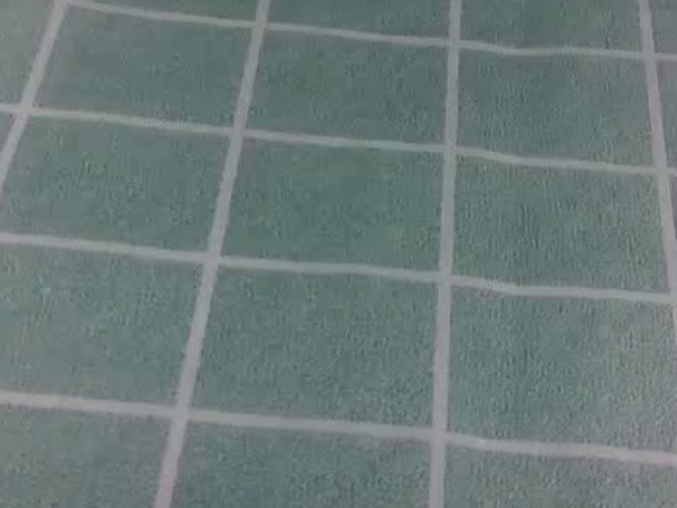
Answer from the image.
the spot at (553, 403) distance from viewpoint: 0.265 m.
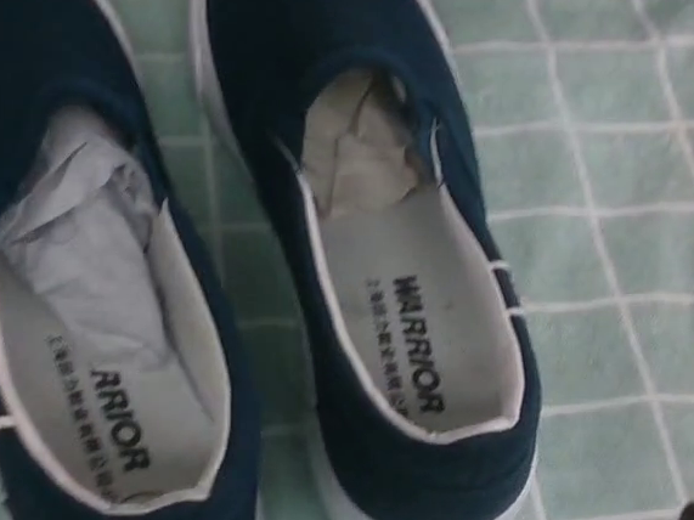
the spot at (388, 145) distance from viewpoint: 0.367 m.
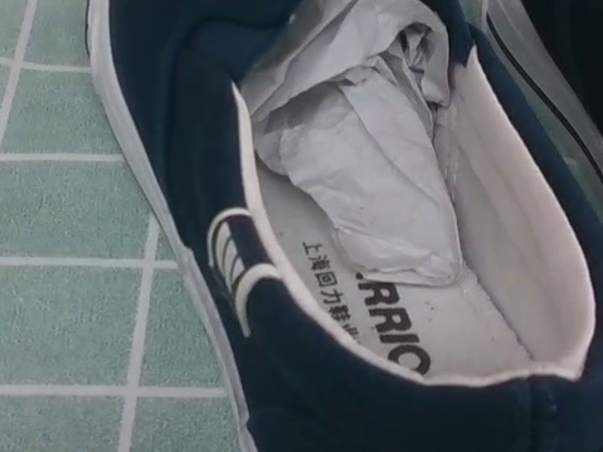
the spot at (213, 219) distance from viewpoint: 0.210 m.
